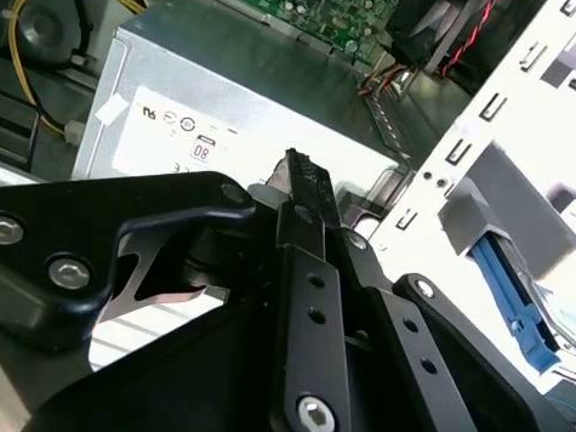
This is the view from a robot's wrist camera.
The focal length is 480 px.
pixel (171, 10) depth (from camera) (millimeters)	245
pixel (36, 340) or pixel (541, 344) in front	pixel (36, 340)
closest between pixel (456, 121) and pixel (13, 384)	pixel (13, 384)
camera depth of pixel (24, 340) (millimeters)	70
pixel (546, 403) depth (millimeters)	93
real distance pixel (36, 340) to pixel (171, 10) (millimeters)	217
